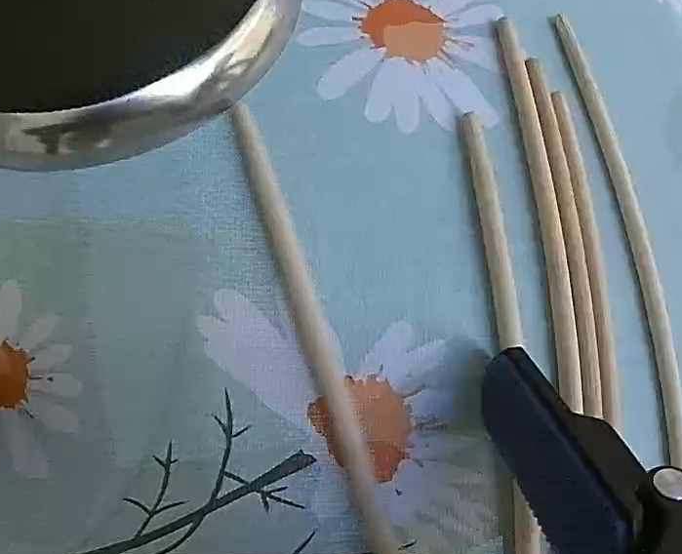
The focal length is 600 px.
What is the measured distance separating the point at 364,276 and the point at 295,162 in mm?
30

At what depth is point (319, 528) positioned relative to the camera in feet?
0.363

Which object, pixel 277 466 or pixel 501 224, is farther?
pixel 501 224

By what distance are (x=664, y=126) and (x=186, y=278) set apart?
0.138 metres

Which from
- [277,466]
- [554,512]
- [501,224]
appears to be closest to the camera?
[554,512]

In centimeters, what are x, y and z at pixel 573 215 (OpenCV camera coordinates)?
(5.7, -1.3, 13.8)

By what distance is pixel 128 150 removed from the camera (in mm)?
124

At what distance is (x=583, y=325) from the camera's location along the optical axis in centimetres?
13.1

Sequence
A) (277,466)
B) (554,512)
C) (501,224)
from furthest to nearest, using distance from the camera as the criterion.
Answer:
(501,224), (277,466), (554,512)

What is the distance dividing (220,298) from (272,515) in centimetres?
4.5

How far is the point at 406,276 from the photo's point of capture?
128 mm

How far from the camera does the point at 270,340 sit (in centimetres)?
11.9

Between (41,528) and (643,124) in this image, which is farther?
(643,124)

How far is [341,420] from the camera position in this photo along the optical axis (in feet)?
0.384

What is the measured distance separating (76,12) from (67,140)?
3.4 centimetres

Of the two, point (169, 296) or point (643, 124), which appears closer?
point (169, 296)

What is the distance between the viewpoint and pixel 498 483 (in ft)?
0.389

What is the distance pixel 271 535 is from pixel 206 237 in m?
0.062

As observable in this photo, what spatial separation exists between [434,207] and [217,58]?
2.35 inches

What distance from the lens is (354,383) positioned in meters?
0.120

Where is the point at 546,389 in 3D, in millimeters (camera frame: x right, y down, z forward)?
(38, 21, 104)

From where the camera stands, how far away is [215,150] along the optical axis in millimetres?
128

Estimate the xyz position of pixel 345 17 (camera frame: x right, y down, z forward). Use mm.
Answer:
(3, -66, 145)
